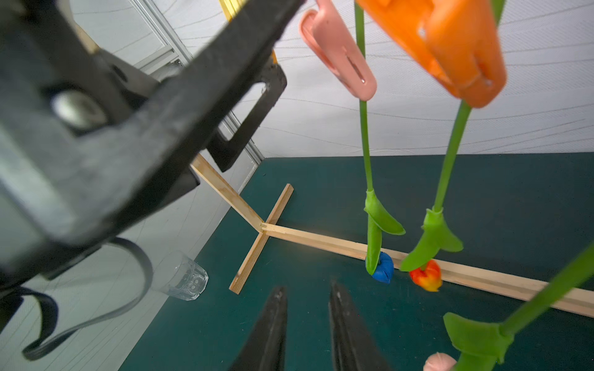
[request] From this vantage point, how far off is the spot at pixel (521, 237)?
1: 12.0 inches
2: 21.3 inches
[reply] 1
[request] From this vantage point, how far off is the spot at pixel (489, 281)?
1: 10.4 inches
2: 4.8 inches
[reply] 1
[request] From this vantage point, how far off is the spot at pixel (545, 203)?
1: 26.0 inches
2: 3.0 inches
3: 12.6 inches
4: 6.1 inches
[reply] 3
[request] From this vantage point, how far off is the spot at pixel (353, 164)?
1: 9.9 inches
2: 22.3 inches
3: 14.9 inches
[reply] 2
